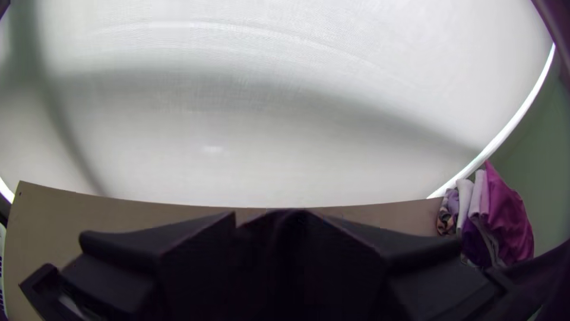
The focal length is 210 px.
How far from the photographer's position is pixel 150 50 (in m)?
0.17

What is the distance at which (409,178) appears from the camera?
481 mm

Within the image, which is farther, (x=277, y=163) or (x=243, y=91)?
(x=277, y=163)

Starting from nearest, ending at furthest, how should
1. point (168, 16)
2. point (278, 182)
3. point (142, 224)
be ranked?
point (168, 16)
point (142, 224)
point (278, 182)

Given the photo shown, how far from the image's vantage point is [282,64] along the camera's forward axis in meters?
0.21

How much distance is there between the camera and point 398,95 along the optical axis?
0.26 metres

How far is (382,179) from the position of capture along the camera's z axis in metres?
0.45

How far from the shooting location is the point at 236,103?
9.81 inches

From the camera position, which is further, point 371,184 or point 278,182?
point 371,184

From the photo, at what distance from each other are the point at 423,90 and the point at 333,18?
212 millimetres

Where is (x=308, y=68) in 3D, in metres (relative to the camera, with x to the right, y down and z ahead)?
(0.044, -0.113, 0.219)

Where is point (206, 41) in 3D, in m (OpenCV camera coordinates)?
(-0.066, -0.125, 0.175)

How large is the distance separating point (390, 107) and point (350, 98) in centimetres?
8.7

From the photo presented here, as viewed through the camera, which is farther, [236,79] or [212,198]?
[212,198]

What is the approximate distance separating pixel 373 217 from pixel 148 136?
39.4 cm

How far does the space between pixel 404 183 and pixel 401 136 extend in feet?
0.72

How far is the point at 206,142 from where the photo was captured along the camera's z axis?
0.970 feet

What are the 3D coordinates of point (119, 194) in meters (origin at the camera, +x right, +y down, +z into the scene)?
(-0.330, 0.065, 0.354)

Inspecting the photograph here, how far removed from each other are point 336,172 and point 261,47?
0.29 meters

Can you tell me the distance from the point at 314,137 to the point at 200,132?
0.572 ft

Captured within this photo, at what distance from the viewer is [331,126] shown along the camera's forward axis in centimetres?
30.7

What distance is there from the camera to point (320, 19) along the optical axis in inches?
6.63

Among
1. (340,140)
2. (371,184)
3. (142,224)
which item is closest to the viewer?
(142,224)
